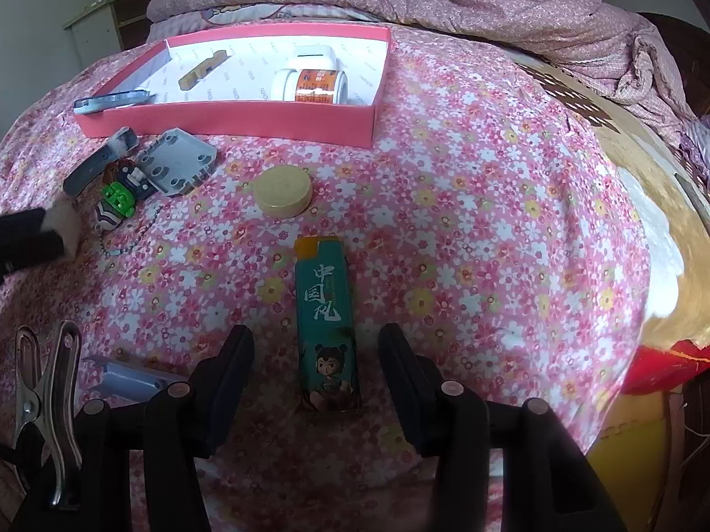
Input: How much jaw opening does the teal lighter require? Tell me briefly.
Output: About 2.3 centimeters, judging by the image.
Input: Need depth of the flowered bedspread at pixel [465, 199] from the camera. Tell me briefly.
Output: That's 15.7 centimeters.
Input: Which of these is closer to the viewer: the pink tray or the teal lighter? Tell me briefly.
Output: The nearer one is the teal lighter.
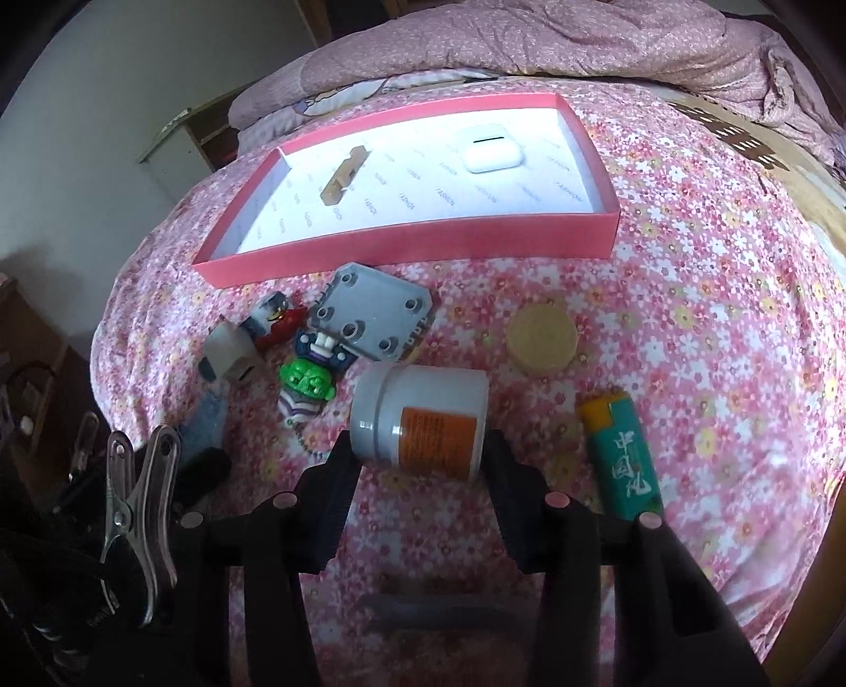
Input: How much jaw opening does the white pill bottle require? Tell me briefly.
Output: About 4.3 centimeters, judging by the image.
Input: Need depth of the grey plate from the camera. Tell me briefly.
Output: That's 16.5 centimeters.
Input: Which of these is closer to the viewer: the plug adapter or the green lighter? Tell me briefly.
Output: The nearer one is the green lighter.
